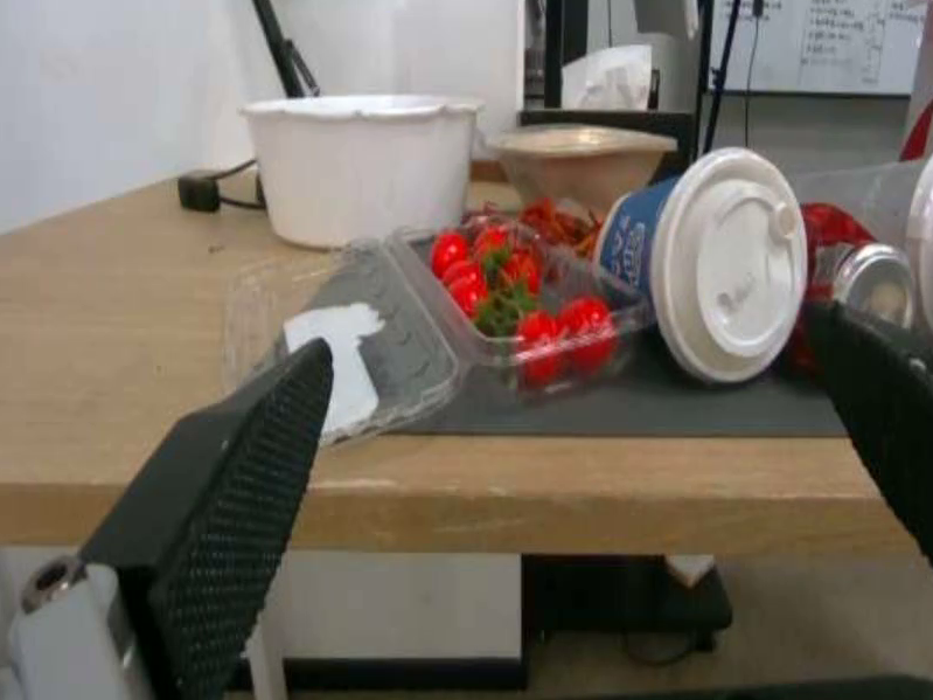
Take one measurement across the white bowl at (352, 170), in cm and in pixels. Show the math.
Physical size ≈ 18.1 cm
Opposite edges: (261, 175), (470, 165)
Apparent size = √((470 - 261)² + (175 - 165)²) = 209 px
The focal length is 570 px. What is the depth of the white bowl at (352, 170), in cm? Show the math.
Distance from the camera = focal length · physical size / apparent size = 570 · 18.1 / 209 = 49.4 cm
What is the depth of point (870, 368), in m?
0.098
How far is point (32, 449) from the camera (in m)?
0.234
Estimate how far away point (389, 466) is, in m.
0.230
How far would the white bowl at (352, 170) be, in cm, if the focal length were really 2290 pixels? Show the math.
Distance from the camera = focal length · physical size / apparent size = 2290 · 18.1 / 209 = 198.3 cm
